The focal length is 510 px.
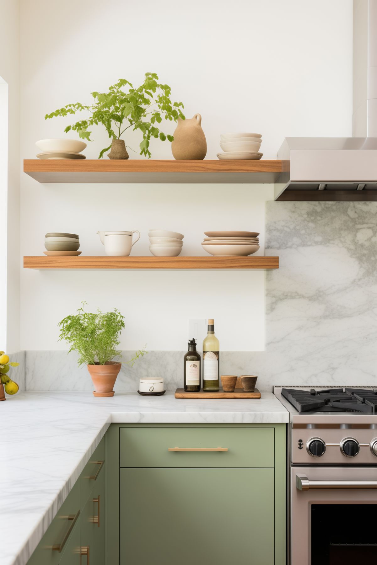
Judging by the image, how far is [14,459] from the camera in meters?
1.32

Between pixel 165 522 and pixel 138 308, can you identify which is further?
pixel 138 308

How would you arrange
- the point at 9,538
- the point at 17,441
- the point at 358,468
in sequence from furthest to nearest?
the point at 358,468 > the point at 17,441 > the point at 9,538

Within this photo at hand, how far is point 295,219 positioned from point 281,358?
690 mm

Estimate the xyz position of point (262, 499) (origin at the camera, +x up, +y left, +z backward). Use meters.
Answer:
(-0.84, -0.28, -1.95)

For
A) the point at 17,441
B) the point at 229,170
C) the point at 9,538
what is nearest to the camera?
the point at 9,538

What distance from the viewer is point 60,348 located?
8.26 ft

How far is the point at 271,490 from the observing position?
6.40 feet

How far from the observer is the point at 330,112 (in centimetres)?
254

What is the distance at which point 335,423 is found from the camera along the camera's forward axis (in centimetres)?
187

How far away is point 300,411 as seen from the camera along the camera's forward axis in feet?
6.30

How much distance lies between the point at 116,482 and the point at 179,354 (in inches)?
28.3

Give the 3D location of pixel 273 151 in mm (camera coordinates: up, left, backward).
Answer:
(658, -428, -2535)

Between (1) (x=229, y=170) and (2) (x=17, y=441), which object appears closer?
(2) (x=17, y=441)

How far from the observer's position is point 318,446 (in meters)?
1.85

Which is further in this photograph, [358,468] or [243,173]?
[243,173]

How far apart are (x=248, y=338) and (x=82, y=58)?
164 centimetres

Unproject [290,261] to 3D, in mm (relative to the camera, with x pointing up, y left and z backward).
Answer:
(104, -507, -2504)

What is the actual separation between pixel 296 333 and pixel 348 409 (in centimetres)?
58

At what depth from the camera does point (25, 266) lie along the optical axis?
226cm

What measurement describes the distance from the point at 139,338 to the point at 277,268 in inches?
29.9

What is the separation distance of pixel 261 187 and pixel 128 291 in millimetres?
849

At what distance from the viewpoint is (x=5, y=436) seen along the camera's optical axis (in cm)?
156
